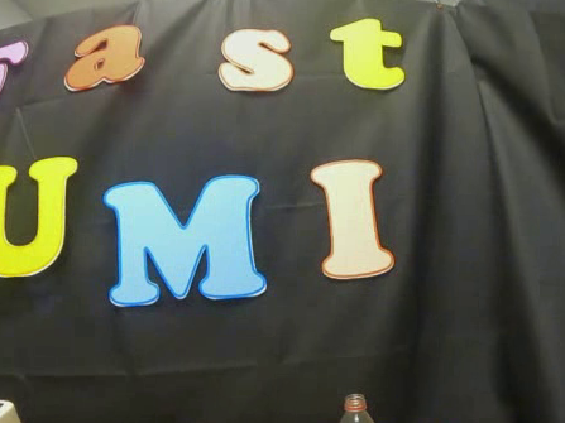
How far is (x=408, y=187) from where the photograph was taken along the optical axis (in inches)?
39.24

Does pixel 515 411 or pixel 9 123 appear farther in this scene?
pixel 9 123

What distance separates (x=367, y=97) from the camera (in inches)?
41.70

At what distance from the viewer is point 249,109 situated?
1012 mm

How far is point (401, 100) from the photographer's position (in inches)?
41.77

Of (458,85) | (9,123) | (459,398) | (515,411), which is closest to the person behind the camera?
(515,411)

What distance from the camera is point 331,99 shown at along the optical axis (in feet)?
3.428

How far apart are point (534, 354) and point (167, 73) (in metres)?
1.149

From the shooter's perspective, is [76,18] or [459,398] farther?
[76,18]

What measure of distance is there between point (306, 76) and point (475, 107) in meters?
0.468

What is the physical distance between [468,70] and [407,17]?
305 mm

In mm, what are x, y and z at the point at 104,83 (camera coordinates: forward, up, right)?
(979, 404, -480)

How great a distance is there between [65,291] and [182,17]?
0.903 meters

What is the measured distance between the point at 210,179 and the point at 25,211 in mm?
489

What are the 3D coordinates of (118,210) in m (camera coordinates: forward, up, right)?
(0.918, 0.014, -0.391)

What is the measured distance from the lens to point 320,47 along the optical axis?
108.4cm

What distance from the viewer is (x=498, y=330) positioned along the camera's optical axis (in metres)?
0.796

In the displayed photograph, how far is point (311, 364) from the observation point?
87.6 cm

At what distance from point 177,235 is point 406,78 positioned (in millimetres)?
785

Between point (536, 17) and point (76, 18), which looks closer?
point (536, 17)

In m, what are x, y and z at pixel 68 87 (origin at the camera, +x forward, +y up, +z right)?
(0.954, 0.401, -0.580)

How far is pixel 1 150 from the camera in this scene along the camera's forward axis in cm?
89.5

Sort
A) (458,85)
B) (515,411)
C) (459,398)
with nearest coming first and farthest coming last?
1. (515,411)
2. (459,398)
3. (458,85)
